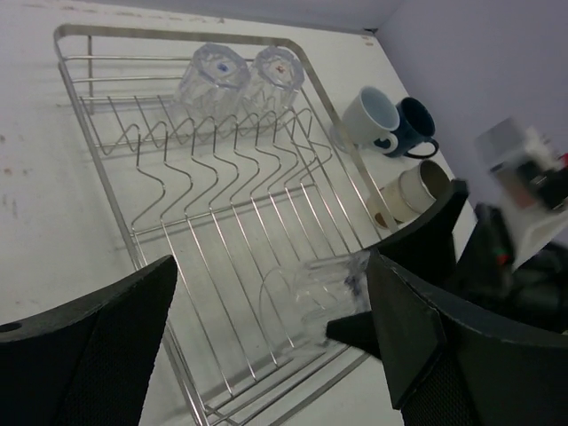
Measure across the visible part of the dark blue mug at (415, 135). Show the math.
True span ≈ 11.2 cm
Edges: (410, 157), (423, 105)
Span in the image = √((423 − 410)² + (157 − 105)²) = 54 px
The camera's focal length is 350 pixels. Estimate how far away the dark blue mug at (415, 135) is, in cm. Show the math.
Distance from the camera = focal length × true span / span in the image = 350 × 11.2 / 54 = 72.6 cm
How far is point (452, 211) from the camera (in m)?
0.25
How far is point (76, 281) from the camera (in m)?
0.34
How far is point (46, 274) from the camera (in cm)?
32.7
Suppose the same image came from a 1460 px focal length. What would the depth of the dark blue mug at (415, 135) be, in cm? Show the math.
Distance from the camera = focal length × true span / span in the image = 1460 × 11.2 / 54 = 302.8 cm
